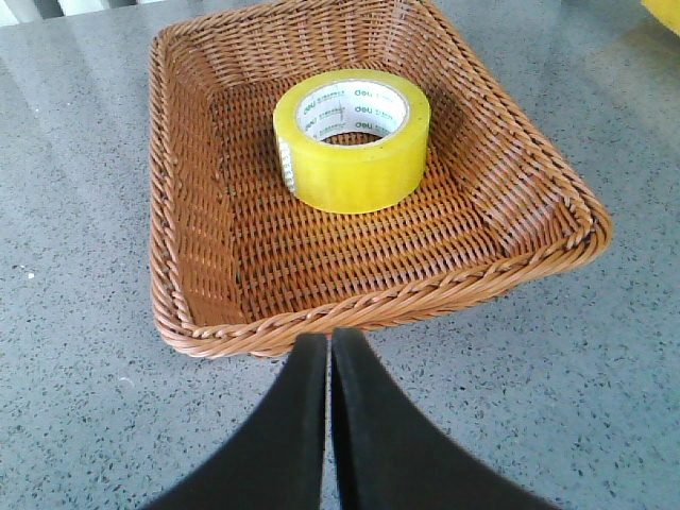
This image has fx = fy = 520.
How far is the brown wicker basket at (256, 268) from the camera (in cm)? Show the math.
True size ~ 23.9 cm
Edge pixels: (152, 207), (524, 115)
Size in pixels = sqrt((524 - 152)**2 + (207 - 115)**2) = 383 px
Depth = focal length * true size / size in pixels = 520 * 23.9 / 383 = 32.4 cm
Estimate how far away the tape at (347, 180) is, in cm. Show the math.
True size ~ 10.0 cm
Edge pixels: (277, 141), (426, 141)
Size in pixels = 426 - 277 = 149 px
Depth = focal length * true size / size in pixels = 520 * 10.0 / 149 = 34.9 cm
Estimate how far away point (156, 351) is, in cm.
31.6
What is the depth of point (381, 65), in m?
0.490
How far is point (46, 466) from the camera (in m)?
0.275
